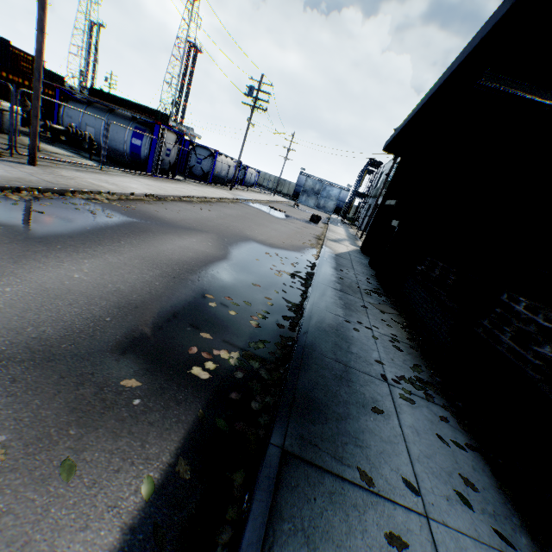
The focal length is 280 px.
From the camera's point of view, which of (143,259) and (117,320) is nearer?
(117,320)

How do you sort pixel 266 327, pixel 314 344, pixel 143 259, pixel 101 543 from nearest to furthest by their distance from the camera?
pixel 101 543 < pixel 314 344 < pixel 266 327 < pixel 143 259

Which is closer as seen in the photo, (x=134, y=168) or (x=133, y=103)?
(x=134, y=168)

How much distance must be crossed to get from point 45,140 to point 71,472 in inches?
795

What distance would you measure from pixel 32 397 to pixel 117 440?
2.81ft

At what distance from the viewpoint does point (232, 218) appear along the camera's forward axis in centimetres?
1388

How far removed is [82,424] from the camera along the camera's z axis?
231cm

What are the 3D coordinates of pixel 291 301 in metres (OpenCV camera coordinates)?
(0.37, 0.59, 6.40)

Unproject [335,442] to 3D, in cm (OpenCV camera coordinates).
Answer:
(61, 168, 279)

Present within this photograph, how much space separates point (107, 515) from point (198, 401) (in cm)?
116

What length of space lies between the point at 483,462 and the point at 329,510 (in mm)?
2324

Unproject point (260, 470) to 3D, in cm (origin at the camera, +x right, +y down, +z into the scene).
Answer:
(-14, 168, 238)

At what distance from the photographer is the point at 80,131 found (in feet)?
43.4

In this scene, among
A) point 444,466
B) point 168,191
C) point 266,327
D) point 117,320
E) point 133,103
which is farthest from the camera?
point 133,103

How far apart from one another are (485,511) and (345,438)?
55.1 inches

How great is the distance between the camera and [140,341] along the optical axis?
348cm

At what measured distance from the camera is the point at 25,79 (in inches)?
664

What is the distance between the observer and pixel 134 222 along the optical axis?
7938mm

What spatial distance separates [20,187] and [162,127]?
11968 millimetres

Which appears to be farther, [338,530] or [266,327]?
[266,327]

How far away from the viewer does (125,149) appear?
1661 cm

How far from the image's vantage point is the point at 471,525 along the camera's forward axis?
2439 millimetres

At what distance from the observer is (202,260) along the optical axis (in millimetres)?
6871
